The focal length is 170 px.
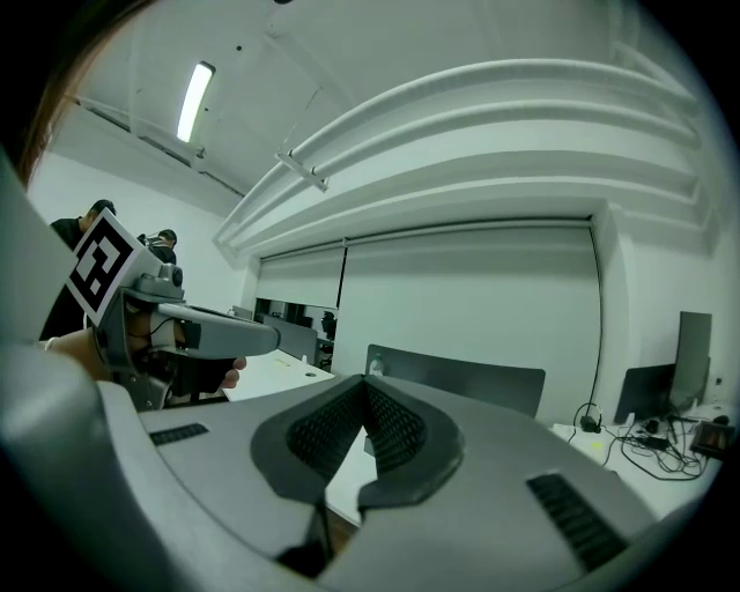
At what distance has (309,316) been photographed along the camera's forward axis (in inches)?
84.44

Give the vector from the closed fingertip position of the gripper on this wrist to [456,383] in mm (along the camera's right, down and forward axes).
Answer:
(379, 336, 543)

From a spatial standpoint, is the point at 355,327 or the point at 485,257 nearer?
the point at 485,257

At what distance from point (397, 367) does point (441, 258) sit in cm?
71.3

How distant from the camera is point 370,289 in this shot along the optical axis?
4.300 ft

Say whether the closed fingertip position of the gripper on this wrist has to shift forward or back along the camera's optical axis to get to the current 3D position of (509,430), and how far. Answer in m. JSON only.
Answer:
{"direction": "back", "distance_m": 0.062}

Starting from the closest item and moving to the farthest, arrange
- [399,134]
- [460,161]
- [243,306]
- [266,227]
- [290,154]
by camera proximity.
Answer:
[399,134] < [460,161] < [290,154] < [266,227] < [243,306]

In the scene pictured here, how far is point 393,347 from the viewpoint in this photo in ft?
3.677

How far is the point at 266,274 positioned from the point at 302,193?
1.385 m

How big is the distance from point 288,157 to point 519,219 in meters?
1.448

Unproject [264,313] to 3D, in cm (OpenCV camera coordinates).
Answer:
(-167.0, 34.4, 252.3)

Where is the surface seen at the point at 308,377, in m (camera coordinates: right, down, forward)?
(-0.351, 0.492, 0.916)

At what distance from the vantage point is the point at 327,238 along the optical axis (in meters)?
1.588

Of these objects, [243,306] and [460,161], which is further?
[243,306]

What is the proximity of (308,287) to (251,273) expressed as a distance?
4.671 feet

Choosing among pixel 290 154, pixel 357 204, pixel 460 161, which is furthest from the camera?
pixel 357 204

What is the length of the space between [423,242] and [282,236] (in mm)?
1616

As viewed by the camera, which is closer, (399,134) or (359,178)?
(399,134)

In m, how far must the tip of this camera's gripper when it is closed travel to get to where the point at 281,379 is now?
0.940

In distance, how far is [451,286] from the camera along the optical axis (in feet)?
3.254

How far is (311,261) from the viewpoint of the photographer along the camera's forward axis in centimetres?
179.5

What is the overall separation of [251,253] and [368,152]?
241.8 centimetres

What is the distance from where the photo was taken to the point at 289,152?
88.0 centimetres

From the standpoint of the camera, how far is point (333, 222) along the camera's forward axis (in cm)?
138.9

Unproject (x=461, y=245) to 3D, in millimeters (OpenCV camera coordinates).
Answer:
(580, -292, 995)

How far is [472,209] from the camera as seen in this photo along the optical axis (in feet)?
2.864

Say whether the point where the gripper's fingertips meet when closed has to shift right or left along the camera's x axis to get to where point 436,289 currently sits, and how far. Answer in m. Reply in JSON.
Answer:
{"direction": "right", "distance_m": 0.425}
